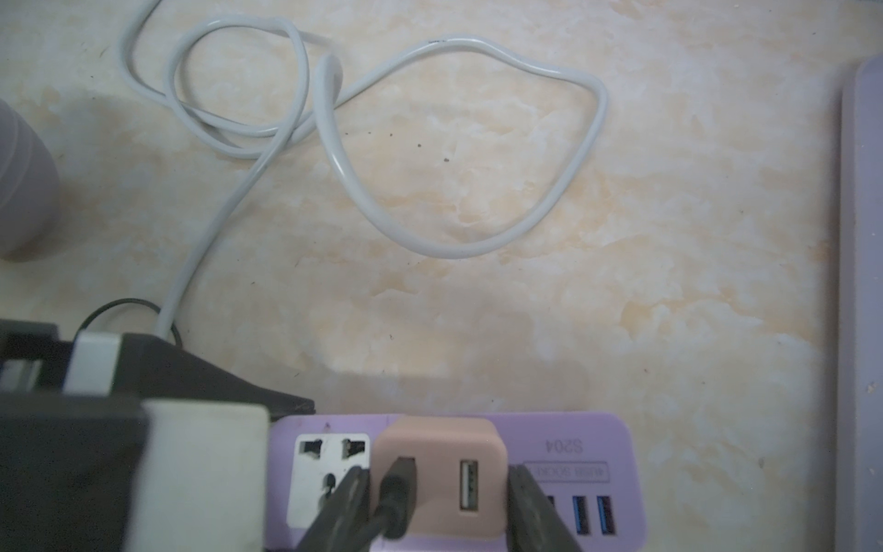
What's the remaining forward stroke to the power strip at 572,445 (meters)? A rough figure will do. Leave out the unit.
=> 0.02
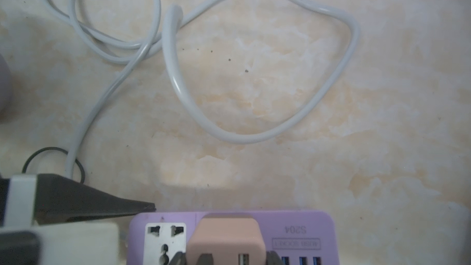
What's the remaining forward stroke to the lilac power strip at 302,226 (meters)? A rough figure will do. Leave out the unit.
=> 0.02
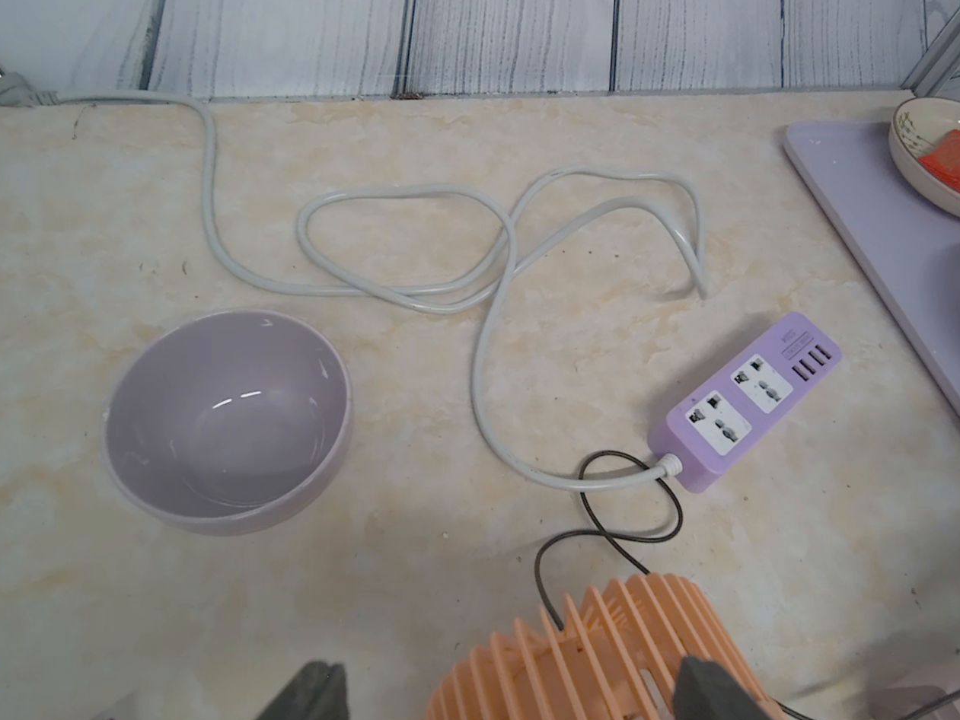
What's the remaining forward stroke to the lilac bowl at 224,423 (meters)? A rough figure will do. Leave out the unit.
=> 0.19
